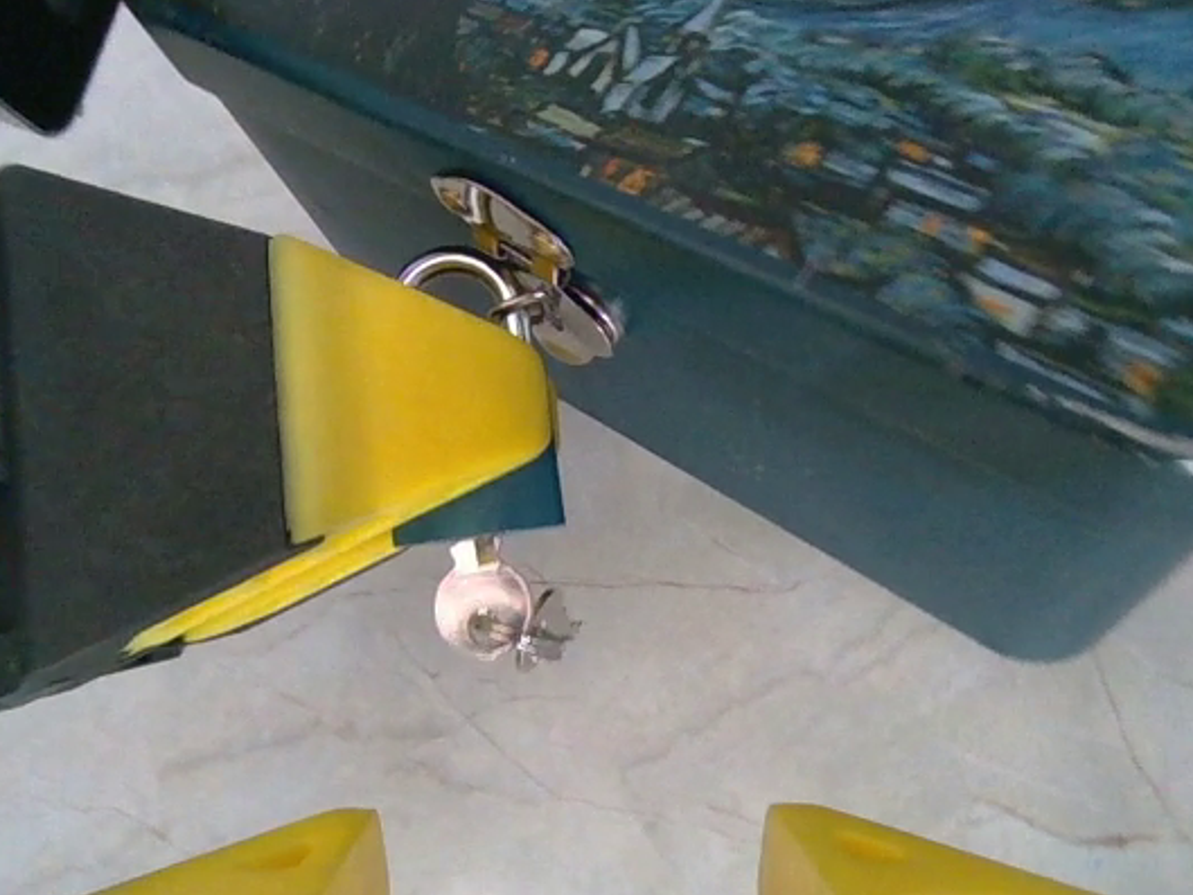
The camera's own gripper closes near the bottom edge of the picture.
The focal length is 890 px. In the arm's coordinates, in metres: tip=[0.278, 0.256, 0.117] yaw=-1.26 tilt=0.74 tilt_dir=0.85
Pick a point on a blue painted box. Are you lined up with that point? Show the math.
Blue painted box: pixel (1018, 224)
Going straight down, the gripper lands at: (780, 757)
Error right in the picture ≈ 0.047 m
Error up in the picture ≈ 0.059 m
Picture right, in the arm's axes = (cos(yaw), sin(yaw)) = (cos(-1.26), sin(-1.26)) = (0.306, -0.952)
Picture up, in the arm's axes = (-sin(yaw), cos(yaw)) = (0.952, 0.306)
Move = error right * picture right + error up * picture up = 0.047 * (0.306, -0.952) + 0.059 * (0.952, 0.306) = (0.071, -0.027) m
Target = tip + move = (0.278, 0.256) + (0.071, -0.027) = (0.349, 0.229) m
Distance to move = sqrt(0.071^2 + (-0.027)^2) = 0.076 m
Lined up (within 0.02 m)? 0.076 >= 0.02, so no
